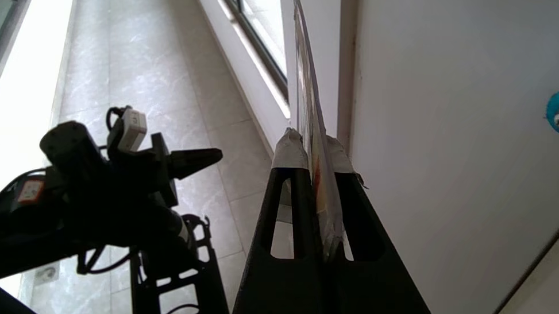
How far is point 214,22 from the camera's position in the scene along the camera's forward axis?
10.078ft

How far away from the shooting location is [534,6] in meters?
0.374

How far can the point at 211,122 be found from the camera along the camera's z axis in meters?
2.388

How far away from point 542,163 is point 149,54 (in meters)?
3.103

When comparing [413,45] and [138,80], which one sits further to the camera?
[138,80]

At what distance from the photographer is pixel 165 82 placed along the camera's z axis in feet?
9.031

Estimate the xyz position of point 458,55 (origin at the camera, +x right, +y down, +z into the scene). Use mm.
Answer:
(240, -136, 493)

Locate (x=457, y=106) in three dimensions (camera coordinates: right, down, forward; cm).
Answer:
(25.3, -7.2, 52.5)

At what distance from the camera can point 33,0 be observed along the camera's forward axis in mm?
2893

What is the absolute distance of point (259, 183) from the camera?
196.3 cm

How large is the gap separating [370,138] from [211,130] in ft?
5.436

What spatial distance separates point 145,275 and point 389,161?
51.0 centimetres

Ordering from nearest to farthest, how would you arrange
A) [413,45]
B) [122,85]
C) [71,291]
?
[413,45] < [71,291] < [122,85]

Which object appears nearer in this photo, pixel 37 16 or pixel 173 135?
pixel 173 135

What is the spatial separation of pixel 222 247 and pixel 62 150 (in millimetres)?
1382

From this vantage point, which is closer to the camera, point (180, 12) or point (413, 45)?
point (413, 45)

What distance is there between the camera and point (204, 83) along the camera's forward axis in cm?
268.1

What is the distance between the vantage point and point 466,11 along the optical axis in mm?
458

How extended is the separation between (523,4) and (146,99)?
102.16 inches

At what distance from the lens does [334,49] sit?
78.4 cm

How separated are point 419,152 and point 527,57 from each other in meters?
0.268

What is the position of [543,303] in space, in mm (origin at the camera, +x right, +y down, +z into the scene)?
(307, 171, 424)

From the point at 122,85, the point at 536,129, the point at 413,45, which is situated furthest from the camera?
the point at 122,85
